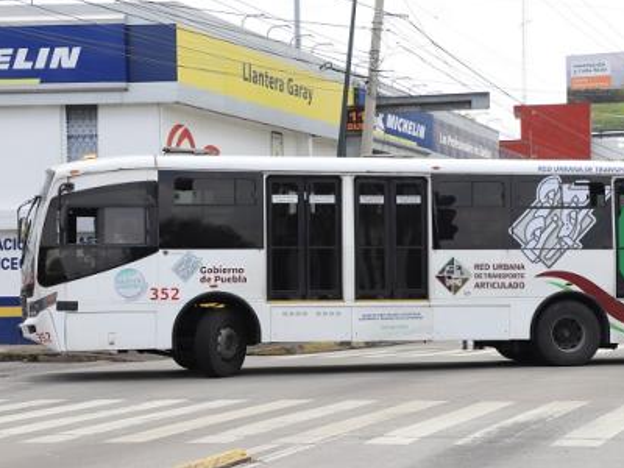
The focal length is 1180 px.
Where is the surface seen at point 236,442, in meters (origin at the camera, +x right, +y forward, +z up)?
(-0.75, 11.71, -2.06)

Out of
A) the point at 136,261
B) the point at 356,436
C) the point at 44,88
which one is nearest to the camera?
the point at 356,436

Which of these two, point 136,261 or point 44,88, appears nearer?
point 136,261

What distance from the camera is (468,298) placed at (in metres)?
19.5

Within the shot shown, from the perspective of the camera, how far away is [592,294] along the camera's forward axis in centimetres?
1994

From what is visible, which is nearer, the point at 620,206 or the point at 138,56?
the point at 620,206

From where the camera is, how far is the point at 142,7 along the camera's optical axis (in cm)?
2931

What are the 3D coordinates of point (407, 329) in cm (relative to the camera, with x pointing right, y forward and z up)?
(157, 1931, -157)

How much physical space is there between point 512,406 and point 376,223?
599 centimetres

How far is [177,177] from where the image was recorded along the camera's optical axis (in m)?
18.9

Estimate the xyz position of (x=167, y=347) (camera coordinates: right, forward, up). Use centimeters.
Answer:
(-227, 1866, -178)

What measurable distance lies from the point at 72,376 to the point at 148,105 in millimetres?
9588

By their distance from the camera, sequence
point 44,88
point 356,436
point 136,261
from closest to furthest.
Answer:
point 356,436 < point 136,261 < point 44,88

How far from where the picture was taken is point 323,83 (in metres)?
35.8

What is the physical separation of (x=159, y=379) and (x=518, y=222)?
656cm

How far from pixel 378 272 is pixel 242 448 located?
8.41 m

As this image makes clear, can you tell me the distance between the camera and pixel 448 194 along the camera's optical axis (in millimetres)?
19813

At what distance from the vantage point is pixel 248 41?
105ft

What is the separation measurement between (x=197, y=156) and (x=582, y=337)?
7.16 meters

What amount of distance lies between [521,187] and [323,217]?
11.5 feet

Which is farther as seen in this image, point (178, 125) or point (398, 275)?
point (178, 125)

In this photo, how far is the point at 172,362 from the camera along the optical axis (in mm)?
24861

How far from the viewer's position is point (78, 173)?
1869 centimetres
